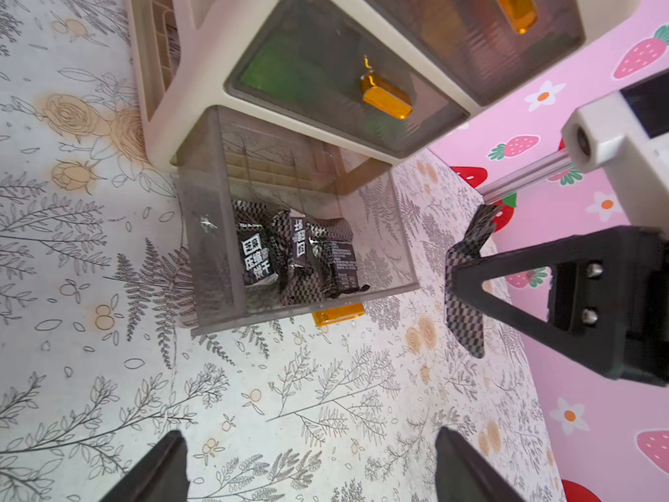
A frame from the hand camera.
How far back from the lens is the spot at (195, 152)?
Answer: around 19.4 cm
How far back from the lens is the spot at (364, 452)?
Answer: around 27.7 cm
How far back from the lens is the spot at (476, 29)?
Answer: around 18.0 cm
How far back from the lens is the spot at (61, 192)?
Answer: around 17.8 cm
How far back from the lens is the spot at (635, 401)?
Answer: around 61.0 cm
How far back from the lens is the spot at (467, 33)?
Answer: around 18.1 cm
